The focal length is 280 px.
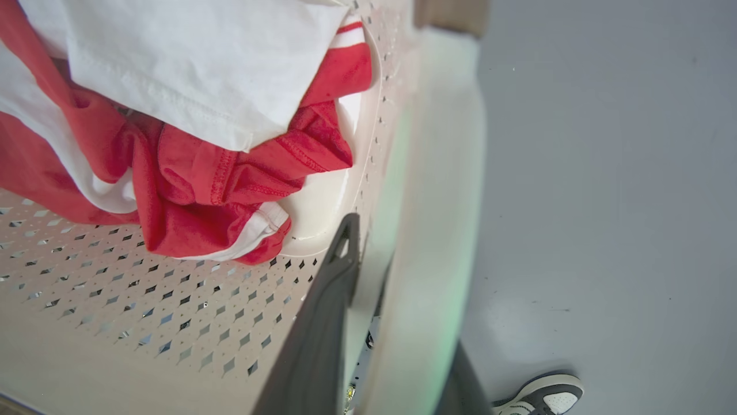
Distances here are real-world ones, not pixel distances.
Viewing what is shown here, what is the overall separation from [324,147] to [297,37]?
7.3cm

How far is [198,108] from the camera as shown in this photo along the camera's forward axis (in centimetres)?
17.1

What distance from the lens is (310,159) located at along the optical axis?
8.37 inches

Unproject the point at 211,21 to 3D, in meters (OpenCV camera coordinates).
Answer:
(-0.086, -0.101, 0.155)

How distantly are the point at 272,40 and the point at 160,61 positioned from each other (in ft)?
0.20

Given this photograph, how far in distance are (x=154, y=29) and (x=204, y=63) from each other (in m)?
0.03

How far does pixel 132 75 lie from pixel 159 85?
1.3 centimetres

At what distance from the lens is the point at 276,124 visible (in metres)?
0.18

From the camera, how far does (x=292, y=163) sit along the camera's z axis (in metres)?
0.21

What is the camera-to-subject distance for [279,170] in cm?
21.3

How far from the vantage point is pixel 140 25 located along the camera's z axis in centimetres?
14.4

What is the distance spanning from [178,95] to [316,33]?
0.09 meters

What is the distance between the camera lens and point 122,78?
0.15m

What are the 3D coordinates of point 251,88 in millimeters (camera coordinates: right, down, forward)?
(-70, -70, 172)

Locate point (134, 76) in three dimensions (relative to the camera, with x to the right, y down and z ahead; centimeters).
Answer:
(-13.0, -7.1, 15.5)

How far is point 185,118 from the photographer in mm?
173

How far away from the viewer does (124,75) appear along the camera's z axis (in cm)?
15.3
